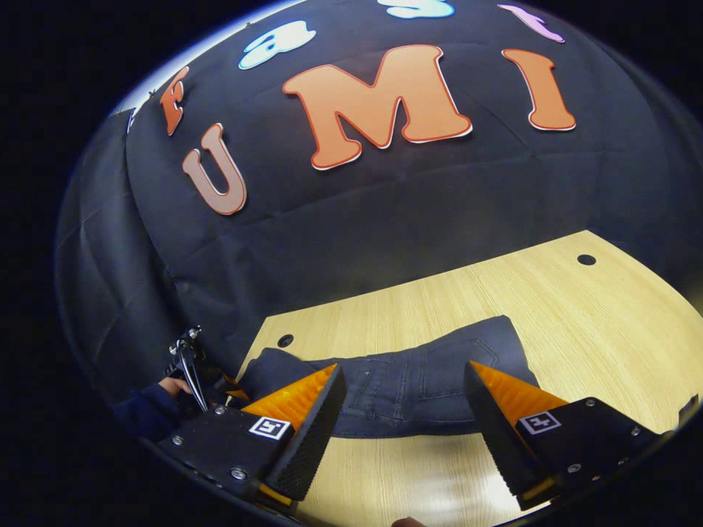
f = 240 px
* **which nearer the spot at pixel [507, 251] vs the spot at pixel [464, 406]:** The spot at pixel [464, 406].
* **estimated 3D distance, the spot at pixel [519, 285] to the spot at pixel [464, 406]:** 14 inches.
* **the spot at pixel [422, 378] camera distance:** 12 inches.
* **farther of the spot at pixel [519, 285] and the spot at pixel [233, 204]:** The spot at pixel [233, 204].
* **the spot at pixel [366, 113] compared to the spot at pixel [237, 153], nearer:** The spot at pixel [366, 113].
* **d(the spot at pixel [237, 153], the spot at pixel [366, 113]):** 13 inches.
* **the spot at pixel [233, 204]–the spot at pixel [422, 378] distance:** 26 inches.
